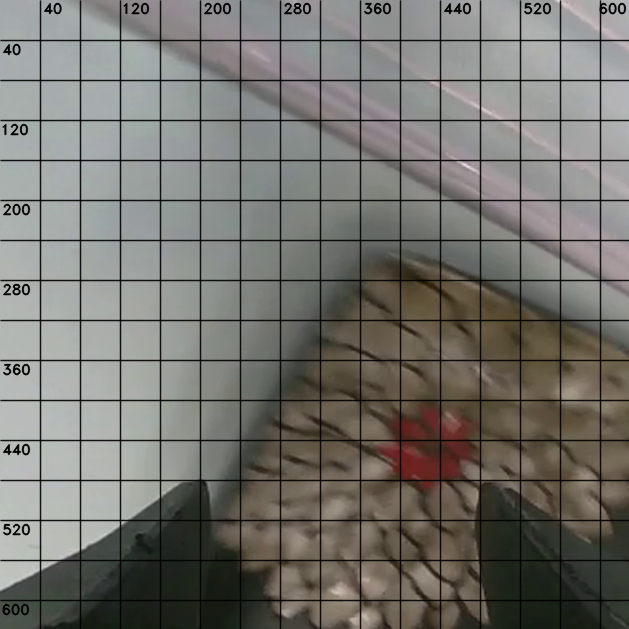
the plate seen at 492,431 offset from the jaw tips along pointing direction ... 53 mm.
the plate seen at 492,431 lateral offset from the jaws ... 44 mm right.
